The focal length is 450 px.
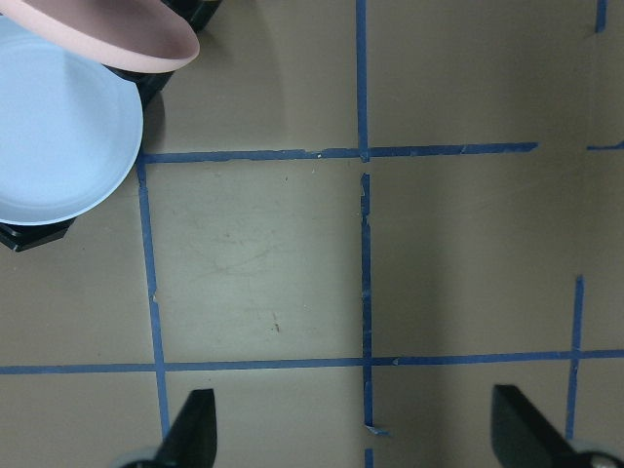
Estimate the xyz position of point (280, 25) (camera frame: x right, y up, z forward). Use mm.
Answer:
(-35, 214, 460)

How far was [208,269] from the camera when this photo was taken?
50.6 cm

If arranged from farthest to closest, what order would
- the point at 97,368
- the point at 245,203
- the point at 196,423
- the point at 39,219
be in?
the point at 97,368 → the point at 245,203 → the point at 39,219 → the point at 196,423

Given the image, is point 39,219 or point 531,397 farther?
point 531,397

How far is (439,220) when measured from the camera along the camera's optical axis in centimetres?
49.6

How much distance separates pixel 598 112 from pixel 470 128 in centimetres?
13.4

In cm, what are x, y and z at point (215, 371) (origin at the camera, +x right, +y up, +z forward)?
(-11.5, -15.9, 52.8)

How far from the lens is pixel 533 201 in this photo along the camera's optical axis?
1.612ft

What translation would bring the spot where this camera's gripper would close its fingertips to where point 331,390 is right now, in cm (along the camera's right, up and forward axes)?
(0.8, -12.5, 37.2)

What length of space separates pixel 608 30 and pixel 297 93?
1.064ft

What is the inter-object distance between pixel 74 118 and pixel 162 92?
9.1 centimetres

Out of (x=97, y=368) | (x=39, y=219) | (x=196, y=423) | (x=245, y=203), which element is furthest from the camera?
(x=97, y=368)

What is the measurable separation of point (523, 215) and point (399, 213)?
13.5 cm

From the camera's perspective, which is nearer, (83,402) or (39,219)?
(39,219)

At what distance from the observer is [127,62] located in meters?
0.327

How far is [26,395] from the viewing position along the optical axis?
53.2 cm

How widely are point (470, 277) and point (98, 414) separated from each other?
18.25 inches

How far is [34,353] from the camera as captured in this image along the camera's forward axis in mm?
523

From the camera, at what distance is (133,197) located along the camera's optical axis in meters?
0.492

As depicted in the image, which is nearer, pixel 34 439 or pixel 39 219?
pixel 39 219

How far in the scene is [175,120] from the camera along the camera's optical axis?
477 millimetres

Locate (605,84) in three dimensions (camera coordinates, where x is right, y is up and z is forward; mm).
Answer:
(303, 158, 468)

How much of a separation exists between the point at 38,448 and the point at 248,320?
0.306 metres

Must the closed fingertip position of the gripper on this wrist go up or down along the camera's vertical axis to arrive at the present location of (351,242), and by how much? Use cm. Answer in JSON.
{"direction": "up", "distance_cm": 5.0}

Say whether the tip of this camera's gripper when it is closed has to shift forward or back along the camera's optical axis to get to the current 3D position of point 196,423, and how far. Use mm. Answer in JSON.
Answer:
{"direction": "back", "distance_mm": 35}

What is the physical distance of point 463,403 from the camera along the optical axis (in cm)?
53.5

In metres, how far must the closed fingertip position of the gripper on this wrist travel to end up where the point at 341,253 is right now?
0.345
